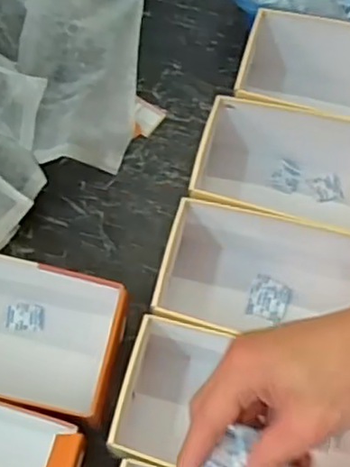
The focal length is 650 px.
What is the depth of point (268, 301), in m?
0.661
